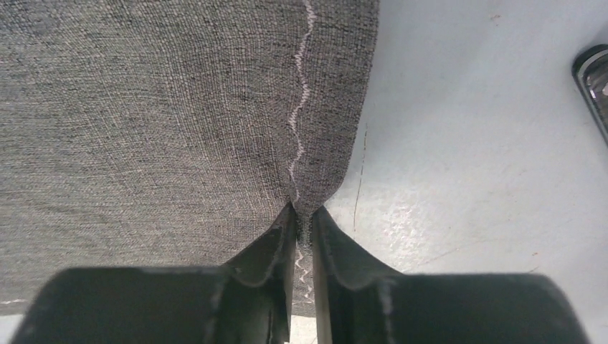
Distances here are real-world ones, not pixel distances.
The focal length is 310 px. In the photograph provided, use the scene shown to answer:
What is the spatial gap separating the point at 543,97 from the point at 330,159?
0.262 ft

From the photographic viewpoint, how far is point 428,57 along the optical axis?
0.324 ft

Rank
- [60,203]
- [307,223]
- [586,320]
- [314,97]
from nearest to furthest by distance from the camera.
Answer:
[314,97]
[307,223]
[60,203]
[586,320]

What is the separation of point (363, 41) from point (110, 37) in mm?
80

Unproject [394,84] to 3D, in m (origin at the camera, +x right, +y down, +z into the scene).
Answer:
(0.030, -0.030, 0.105)

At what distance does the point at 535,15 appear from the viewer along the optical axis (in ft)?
0.29

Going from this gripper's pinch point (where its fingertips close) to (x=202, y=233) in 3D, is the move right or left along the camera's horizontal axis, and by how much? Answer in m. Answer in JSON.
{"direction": "left", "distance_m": 0.055}

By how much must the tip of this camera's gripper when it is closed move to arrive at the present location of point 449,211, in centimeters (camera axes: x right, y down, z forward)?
(7.2, 0.2, 0.2)

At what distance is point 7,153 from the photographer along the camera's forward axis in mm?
129

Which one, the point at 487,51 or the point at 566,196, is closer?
the point at 487,51

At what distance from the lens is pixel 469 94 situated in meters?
0.11

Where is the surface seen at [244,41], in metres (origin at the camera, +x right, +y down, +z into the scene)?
(-0.020, -0.041, 0.098)

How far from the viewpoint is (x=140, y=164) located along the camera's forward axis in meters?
0.13

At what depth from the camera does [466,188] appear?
140mm

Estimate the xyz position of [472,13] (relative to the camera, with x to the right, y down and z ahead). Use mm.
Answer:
(49, -46, 89)

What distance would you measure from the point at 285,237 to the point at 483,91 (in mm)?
85

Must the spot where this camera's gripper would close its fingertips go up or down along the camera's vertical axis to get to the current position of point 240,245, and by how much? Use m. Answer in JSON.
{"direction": "down", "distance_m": 0.025}

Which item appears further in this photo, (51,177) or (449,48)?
(51,177)

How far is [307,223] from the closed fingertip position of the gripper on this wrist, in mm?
20

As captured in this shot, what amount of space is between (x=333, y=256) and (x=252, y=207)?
78 millimetres

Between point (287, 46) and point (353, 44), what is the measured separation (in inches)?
0.83

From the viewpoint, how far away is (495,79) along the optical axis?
104mm

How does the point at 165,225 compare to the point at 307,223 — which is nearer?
the point at 307,223

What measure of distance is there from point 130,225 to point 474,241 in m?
0.19

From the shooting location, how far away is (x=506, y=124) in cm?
11.6

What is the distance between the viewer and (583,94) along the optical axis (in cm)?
10.5

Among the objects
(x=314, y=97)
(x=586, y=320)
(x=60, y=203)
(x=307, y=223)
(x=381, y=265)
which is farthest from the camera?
(x=586, y=320)
